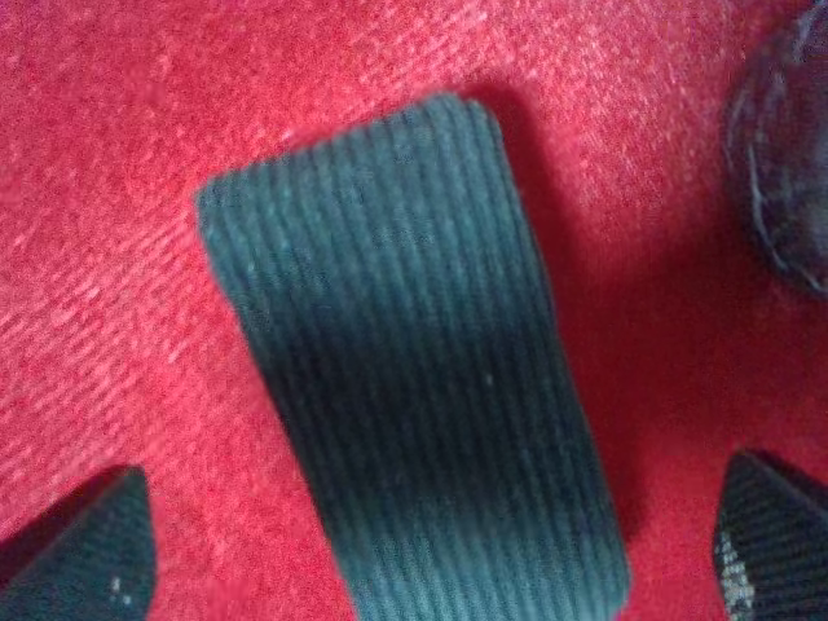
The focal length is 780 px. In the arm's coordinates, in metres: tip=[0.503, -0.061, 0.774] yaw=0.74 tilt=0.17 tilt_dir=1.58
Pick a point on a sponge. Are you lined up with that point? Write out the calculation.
Sponge: pixel (414, 364)
Going straight down, the gripper lands at: (427, 454)
Gap right in the image ~ -0.002 m
Gap up in the image ~ 0.017 m
Image right, in the arm's axes = (cos(yaw), sin(yaw)) = (cos(0.74), sin(0.74)) = (0.738, 0.674)
Image up, in the arm's axes = (-sin(yaw), cos(yaw)) = (-0.674, 0.738)
Move = gap right * image right + gap up * image up = -0.002 * (0.738, 0.674) + 0.017 * (-0.674, 0.738) = (-0.013, 0.011) m
New position = tip + move = (0.503, -0.061) + (-0.013, 0.011) = (0.490, -0.050) m
Distance to move = sqrt((-0.013)**2 + 0.011**2) = 0.017 m
Lined up (within 0.02 m)? 0.017 < 0.02, so yes
